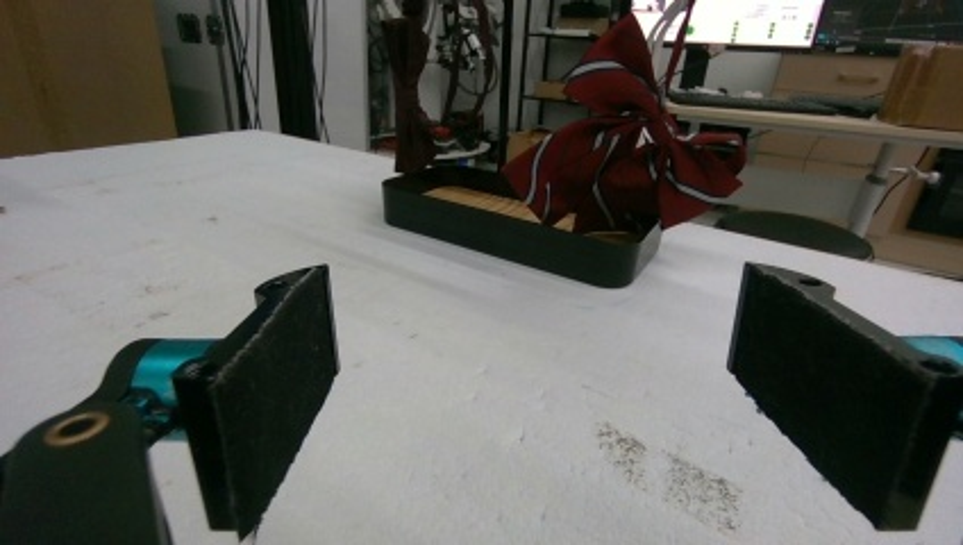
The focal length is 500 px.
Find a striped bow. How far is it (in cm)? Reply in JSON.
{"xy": [616, 171], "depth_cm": 30.7}
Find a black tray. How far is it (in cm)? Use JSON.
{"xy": [600, 262], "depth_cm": 29.4}
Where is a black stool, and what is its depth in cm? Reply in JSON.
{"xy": [793, 230], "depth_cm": 109.9}
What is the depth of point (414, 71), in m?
0.38
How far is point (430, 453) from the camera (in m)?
0.17
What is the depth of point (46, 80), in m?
1.47
